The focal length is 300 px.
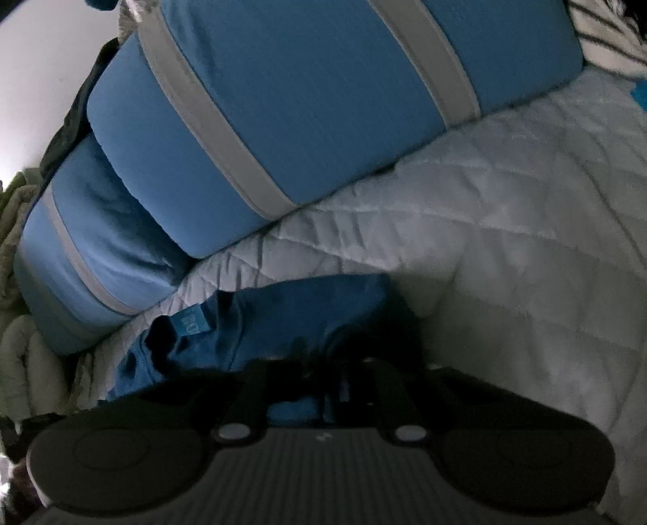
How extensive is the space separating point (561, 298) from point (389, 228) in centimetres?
14.3

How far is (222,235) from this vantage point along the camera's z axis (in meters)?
0.367

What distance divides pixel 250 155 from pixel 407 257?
0.186 metres

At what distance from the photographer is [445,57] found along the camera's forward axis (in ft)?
0.639

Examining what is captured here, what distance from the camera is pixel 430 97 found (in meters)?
0.223

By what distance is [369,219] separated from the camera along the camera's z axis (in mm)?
256

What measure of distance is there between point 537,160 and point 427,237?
0.108m

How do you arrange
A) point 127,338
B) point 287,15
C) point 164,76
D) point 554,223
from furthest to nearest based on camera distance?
point 127,338, point 164,76, point 287,15, point 554,223

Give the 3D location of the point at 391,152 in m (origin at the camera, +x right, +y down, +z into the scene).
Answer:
(0.068, -0.113, 0.266)

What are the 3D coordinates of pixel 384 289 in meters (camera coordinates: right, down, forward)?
(0.041, 0.012, 0.189)

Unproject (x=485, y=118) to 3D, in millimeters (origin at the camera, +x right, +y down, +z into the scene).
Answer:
(154, -142, 223)

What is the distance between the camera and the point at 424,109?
232mm

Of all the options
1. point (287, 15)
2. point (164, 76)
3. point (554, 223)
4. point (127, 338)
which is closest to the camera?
point (554, 223)

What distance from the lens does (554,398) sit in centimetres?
10.2

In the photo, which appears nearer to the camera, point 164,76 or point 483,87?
point 483,87

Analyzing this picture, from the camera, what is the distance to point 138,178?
332 mm

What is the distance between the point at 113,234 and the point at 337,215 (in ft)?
1.117

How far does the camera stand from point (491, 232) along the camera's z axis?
0.557 ft

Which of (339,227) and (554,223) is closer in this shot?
(554,223)

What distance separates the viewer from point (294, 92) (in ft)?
0.779

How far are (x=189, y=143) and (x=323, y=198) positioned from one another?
0.533ft

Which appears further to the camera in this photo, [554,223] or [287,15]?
[287,15]

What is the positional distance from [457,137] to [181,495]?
28.9cm
